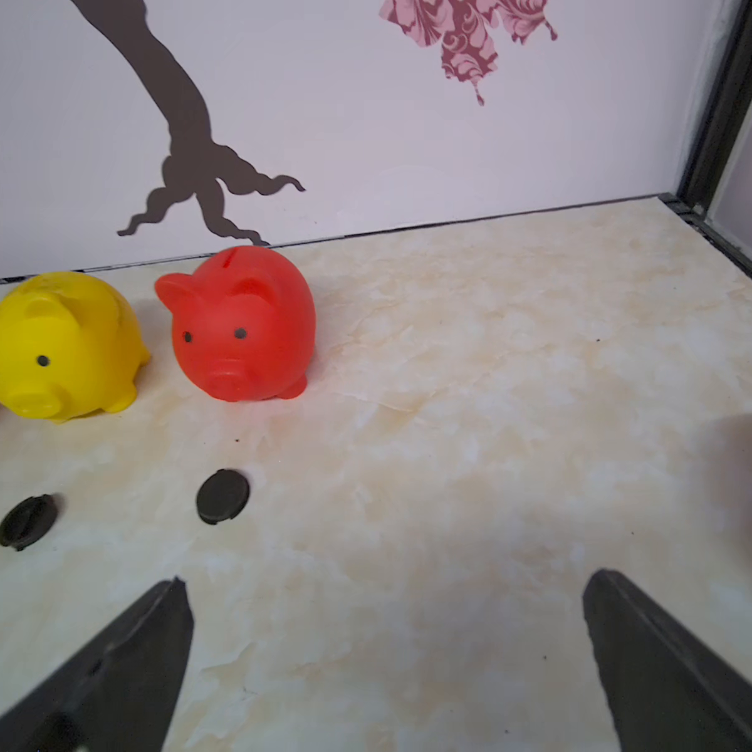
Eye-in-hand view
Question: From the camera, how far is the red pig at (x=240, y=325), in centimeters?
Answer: About 28.8 cm.

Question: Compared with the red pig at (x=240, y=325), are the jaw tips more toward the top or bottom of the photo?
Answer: Bottom.

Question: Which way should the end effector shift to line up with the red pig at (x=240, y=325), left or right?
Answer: Left.

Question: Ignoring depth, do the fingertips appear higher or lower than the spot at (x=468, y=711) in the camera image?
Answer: Higher.

